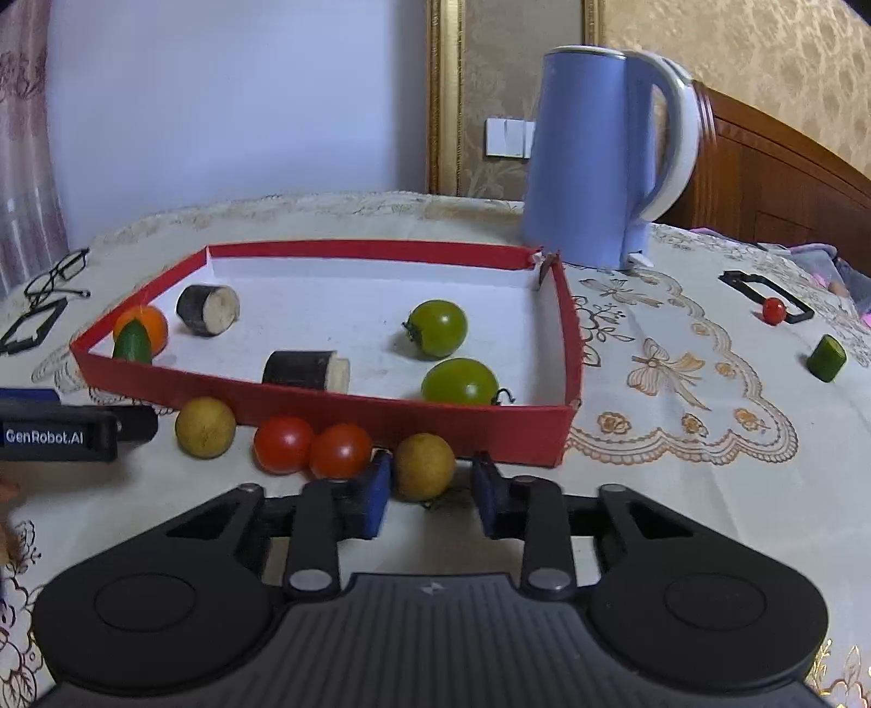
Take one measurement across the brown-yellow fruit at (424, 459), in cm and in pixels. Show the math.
Physical span ≈ 2.6 cm
Opposite edges: (424, 433), (424, 500)
Span in the image = 500 - 433 = 67 px
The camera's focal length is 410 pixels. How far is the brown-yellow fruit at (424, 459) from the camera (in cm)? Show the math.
Depth = focal length * physical span / span in the image = 410 * 2.6 / 67 = 15.9 cm
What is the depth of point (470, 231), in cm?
46.5
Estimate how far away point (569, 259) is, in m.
0.39
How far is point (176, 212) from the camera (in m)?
0.68
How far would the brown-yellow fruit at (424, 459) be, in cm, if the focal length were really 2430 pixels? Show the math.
Depth = focal length * physical span / span in the image = 2430 * 2.6 / 67 = 94.3 cm
